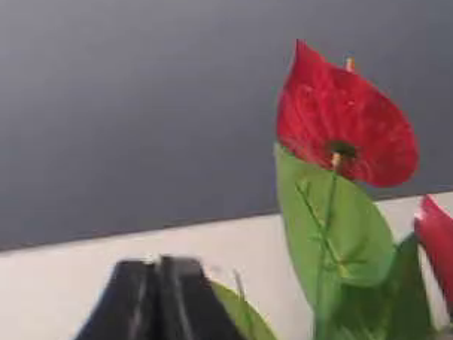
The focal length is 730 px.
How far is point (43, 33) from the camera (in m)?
0.92
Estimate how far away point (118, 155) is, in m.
0.98
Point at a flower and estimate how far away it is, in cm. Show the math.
Position in the image: (331, 115)
Opposite edges: (283, 88), (414, 168)
Size in pixels = √((414 − 283)² + (168 − 88)²) = 153 px
True size ≈ 10.0 cm
Depth = focal length × true size / size in pixels = 730 × 10.0 / 153 = 47.7 cm
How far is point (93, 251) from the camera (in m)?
0.67
